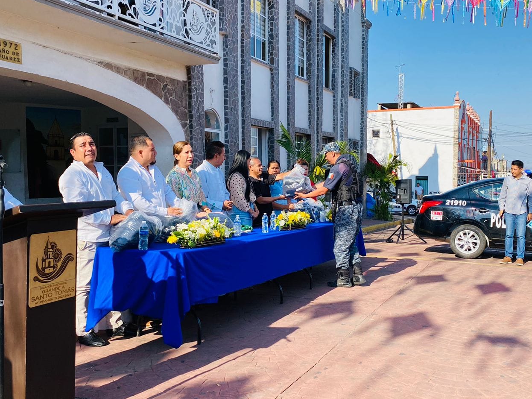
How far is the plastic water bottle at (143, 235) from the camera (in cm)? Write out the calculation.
Edges: (144, 220), (143, 250)
Real size ≈ 28.0 cm
Size in the image = sqrt((144 - 143)^2 + (250 - 220)^2) = 30 px
Focal length ≈ 490 px
Distance from the camera = focal length * real size / size in the image = 490 * 28.0 / 30 = 457.3 cm
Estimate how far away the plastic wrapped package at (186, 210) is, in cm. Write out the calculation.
Edges: (182, 198), (182, 223)
Real size ≈ 27.1 cm
Size in the image = 223 - 198 = 25 px
Distance from the camera = focal length * real size / size in the image = 490 * 27.1 / 25 = 531.2 cm
